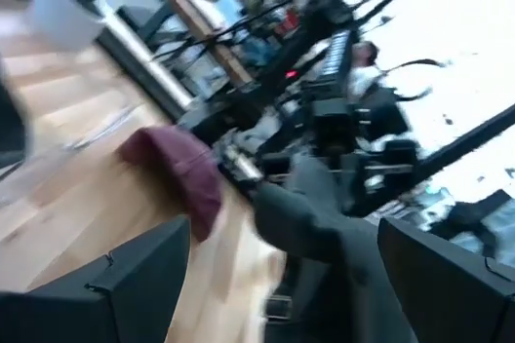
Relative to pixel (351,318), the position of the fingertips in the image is higher.
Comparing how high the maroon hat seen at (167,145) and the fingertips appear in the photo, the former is higher.
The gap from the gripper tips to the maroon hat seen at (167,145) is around 36.4 centimetres.
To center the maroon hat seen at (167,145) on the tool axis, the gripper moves 14.5 centimetres left and 5.2 centimetres down.
